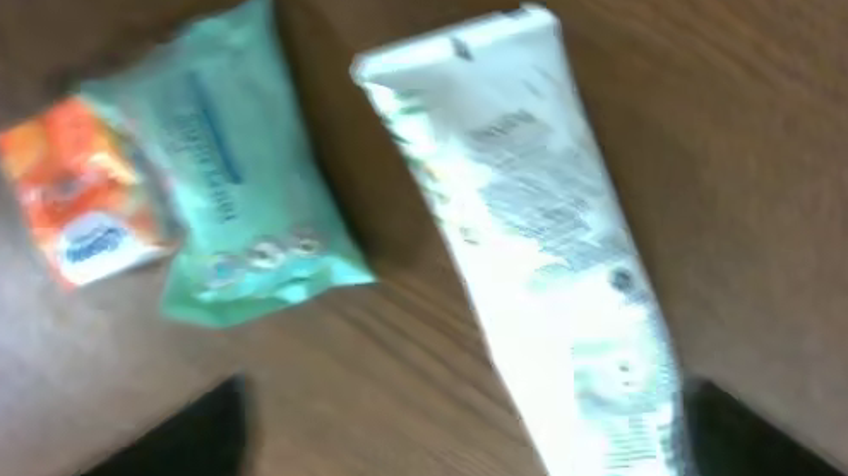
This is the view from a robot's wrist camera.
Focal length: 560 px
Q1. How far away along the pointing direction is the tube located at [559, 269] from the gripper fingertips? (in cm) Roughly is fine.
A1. 10

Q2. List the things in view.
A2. orange packet, teal packet, long white package, wooden surface, dark gripper tips

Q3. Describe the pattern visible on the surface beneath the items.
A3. streaky wood grain

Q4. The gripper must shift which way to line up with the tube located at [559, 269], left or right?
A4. right

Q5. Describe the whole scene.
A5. Three packages lie on a brown wooden surface: a small orange one and a teal one close together on the left, and a long white one reaching down toward the bottom right. The view is blurry and looks down from above. Dark, out-of-focus gripper tips show at the bottom left and bottom right.

